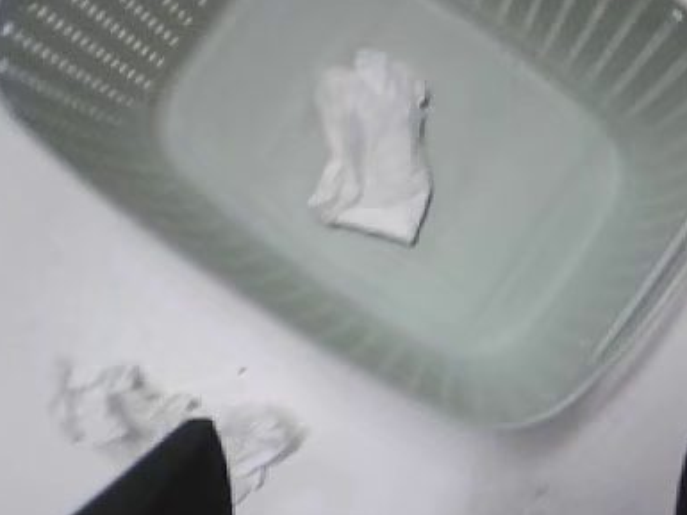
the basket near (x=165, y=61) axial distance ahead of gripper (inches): 9.2
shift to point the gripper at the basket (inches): left: 4.1, then up: 0.8
